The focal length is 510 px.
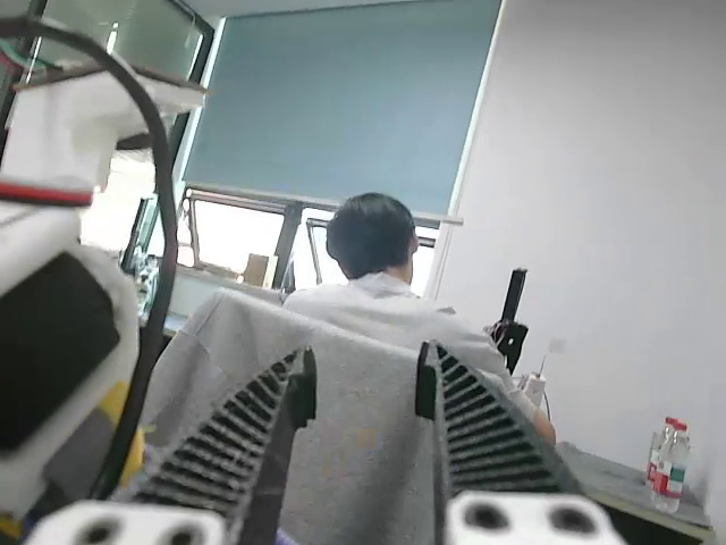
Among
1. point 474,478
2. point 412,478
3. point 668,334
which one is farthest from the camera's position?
point 668,334

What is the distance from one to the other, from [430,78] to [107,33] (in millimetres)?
1603

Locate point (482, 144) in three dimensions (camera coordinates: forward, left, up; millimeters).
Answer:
(1976, -482, 471)

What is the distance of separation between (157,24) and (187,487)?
10.212 feet

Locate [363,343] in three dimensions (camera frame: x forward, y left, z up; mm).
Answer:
(631, -8, -93)

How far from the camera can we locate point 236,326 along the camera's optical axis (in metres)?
0.705

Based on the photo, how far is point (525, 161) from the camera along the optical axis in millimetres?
1879

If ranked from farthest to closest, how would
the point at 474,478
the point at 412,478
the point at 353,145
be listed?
the point at 353,145 → the point at 412,478 → the point at 474,478

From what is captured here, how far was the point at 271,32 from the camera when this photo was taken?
269.7 centimetres

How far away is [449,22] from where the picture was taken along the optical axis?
219.1 cm

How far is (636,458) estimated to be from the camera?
1509mm

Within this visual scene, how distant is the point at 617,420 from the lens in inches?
61.37

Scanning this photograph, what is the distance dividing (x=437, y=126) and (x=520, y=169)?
41.5 centimetres

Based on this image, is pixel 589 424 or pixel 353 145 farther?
pixel 353 145

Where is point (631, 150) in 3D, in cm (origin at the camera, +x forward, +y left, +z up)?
(171.5, -91.0, 38.9)

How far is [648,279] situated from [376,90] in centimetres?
135.6

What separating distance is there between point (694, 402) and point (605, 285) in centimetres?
41.5

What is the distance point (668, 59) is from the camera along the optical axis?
1.713m

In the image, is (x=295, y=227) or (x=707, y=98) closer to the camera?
(x=707, y=98)

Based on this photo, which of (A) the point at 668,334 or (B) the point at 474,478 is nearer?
(B) the point at 474,478

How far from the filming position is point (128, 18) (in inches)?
102.20

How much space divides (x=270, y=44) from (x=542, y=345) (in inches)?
79.37

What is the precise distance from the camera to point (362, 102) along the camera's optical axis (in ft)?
7.610
